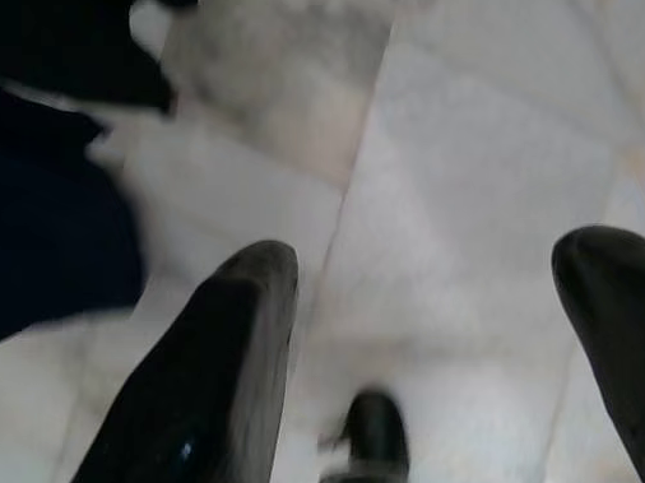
Prompt: Find the depth of the point at column 607, row 9. In mm, please.
Response: Approx. 621 mm.

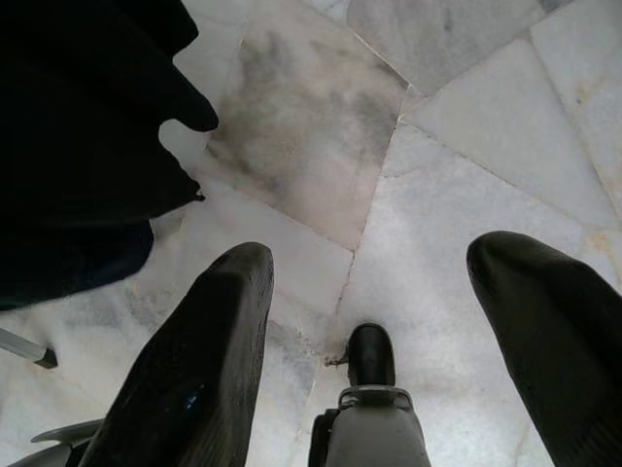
Prompt: Find the depth of the point at column 417, row 366. In mm, please.
Response: Approx. 604 mm.

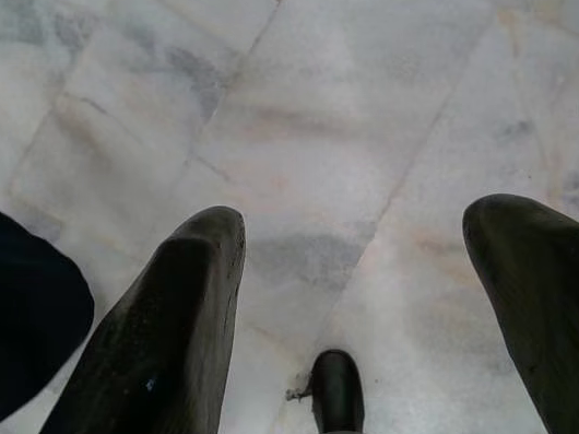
Prompt: Find the depth of the point at column 149, row 189. In mm, please.
Response: Approx. 717 mm.

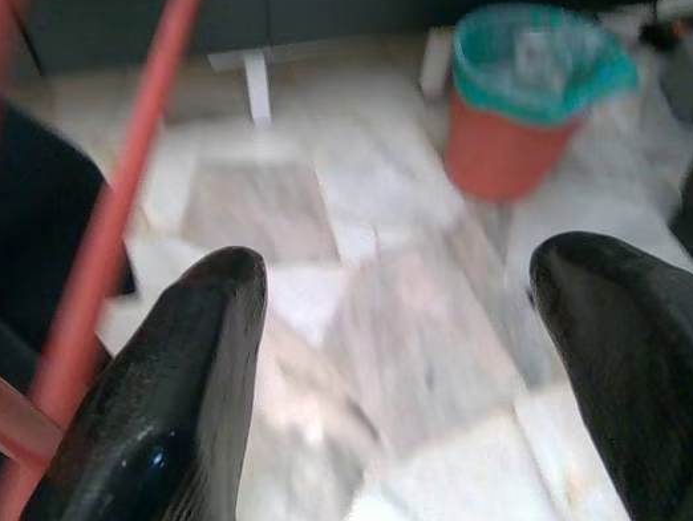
Prompt: Find the depth of the point at column 288, row 451. In mm, please.
Response: Approx. 723 mm.

